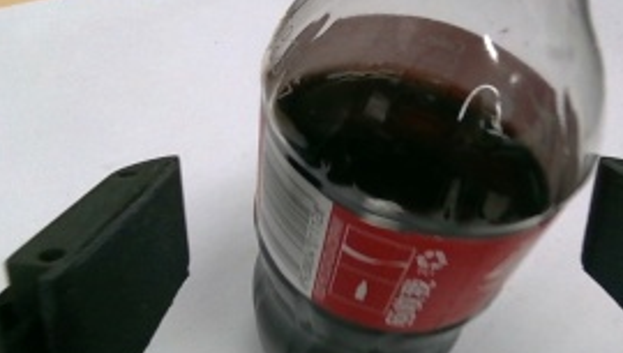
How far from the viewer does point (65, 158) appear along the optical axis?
0.663 feet

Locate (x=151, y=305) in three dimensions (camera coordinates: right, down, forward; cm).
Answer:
(-2.7, 2.2, 8.7)

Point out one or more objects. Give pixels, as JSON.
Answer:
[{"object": "uncapped bottle", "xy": [418, 190]}]

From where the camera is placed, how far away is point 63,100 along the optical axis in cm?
22.2

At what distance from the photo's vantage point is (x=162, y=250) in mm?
92

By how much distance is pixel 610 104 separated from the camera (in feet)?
0.874

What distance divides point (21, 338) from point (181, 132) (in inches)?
6.26

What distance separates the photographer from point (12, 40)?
24.4 centimetres

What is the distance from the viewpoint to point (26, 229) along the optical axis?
0.591ft

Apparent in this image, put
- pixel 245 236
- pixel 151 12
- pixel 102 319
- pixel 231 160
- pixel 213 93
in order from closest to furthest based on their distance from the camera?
pixel 102 319
pixel 245 236
pixel 231 160
pixel 213 93
pixel 151 12

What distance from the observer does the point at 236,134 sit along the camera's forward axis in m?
0.220

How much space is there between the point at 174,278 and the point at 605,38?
12.91 inches

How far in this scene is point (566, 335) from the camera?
0.567ft

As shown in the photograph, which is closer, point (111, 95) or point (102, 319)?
point (102, 319)

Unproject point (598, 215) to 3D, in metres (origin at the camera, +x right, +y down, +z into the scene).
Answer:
(0.057, 0.008, 0.094)

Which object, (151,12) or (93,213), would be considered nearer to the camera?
(93,213)

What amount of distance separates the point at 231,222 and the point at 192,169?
0.100ft
